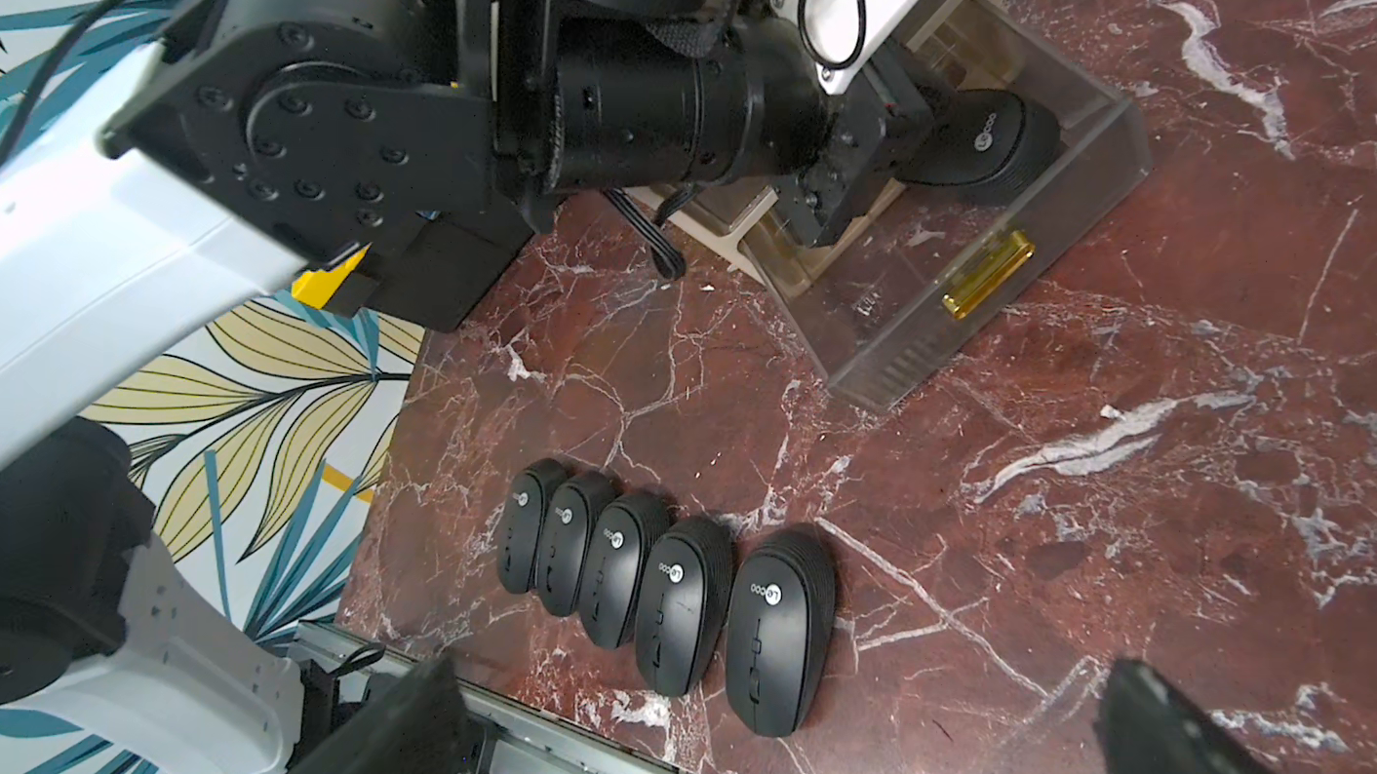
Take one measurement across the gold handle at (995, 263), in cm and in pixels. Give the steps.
True size ≈ 5.2 cm
Edges: (947, 309), (1026, 236)
Size in pixels = √((1026 − 947)² + (309 − 236)²) = 108 px
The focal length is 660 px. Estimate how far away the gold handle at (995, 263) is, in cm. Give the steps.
Depth = focal length × true size ÷ size in pixels = 660 × 5.2 ÷ 108 = 31.8 cm
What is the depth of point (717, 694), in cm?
39.4
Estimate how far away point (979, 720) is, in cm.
30.6
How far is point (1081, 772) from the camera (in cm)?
27.7
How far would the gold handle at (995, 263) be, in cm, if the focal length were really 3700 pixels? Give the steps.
Depth = focal length × true size ÷ size in pixels = 3700 × 5.2 ÷ 108 = 178.1 cm
